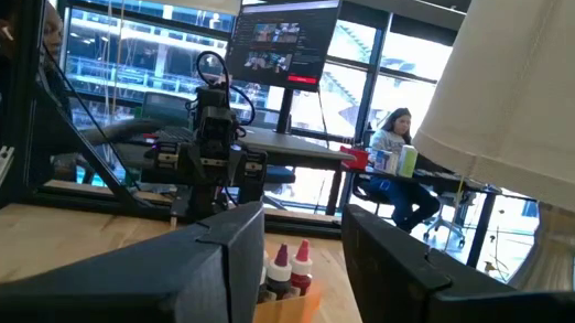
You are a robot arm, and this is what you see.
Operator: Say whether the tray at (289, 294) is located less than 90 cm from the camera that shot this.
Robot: Yes.
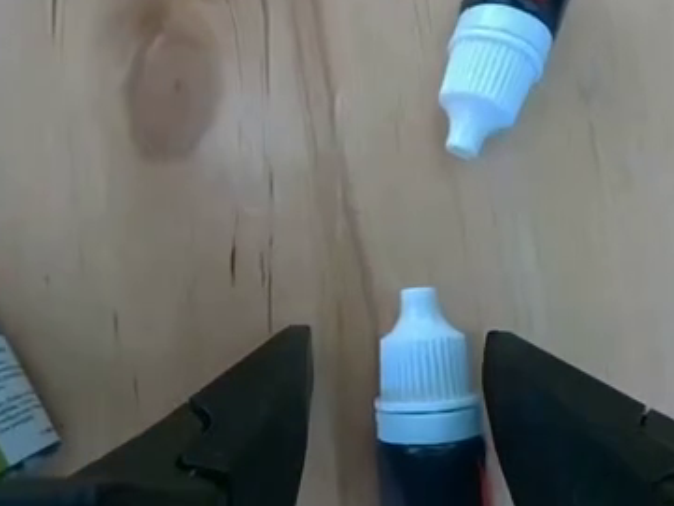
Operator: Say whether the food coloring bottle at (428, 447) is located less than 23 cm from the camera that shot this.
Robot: Yes.
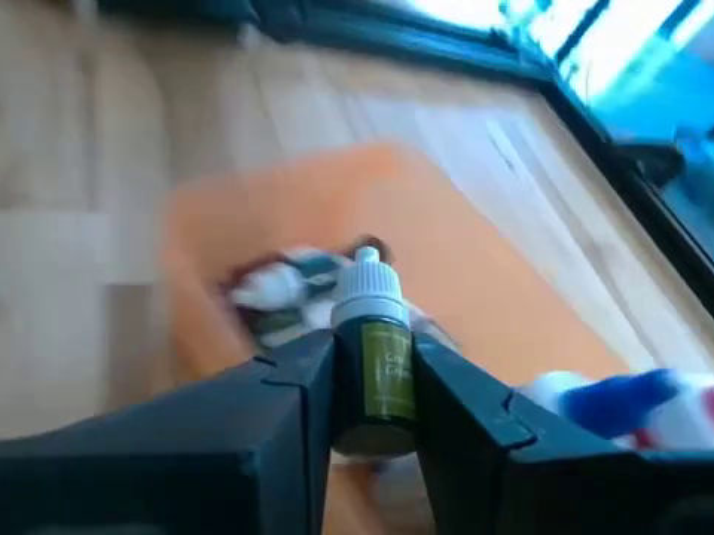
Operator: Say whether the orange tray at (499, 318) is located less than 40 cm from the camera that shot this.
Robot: Yes.
